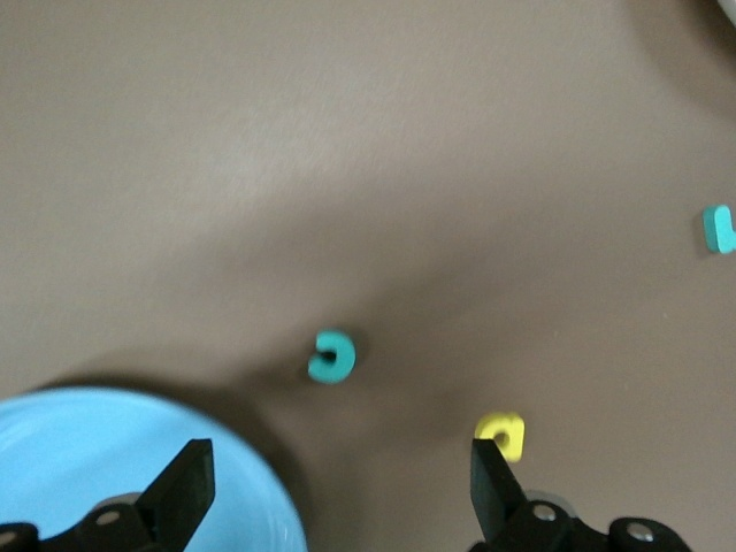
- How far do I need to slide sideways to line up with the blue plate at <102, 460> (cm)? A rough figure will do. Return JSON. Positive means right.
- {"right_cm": -12}
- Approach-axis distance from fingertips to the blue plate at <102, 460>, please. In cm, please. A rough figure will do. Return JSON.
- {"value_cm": 5}
